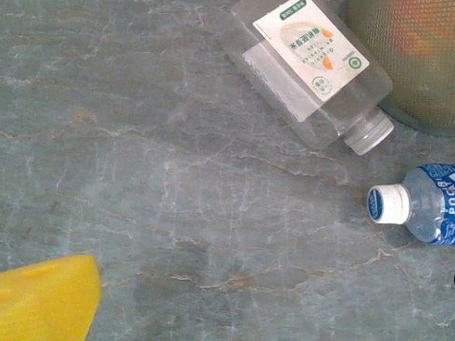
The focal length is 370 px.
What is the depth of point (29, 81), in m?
0.29
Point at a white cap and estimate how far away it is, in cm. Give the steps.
Location: (388, 202)
Edge pixels: (367, 204), (410, 204)
Size in pixels = 410 - 367 = 43 px
Actual size ≈ 3.3 cm
Distance = focal length * actual size / size in pixels = 370 * 3.3 / 43 = 28.4 cm
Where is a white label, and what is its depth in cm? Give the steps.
Location: (297, 29)
Edge pixels: (279, 7), (346, 84)
Size in pixels = sqrt((346 - 279)^2 + (84 - 7)^2) = 102 px
Actual size ≈ 8.5 cm
Distance = focal length * actual size / size in pixels = 370 * 8.5 / 102 = 30.8 cm
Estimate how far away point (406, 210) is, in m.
0.28
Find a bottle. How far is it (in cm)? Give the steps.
Location: (297, 54)
Edge pixels: (271, 105), (351, 34)
Size in pixels = sqrt((351 - 271)^2 + (105 - 34)^2) = 107 px
Actual size ≈ 9.2 cm
Distance = focal length * actual size / size in pixels = 370 * 9.2 / 107 = 31.8 cm
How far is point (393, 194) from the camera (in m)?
0.28
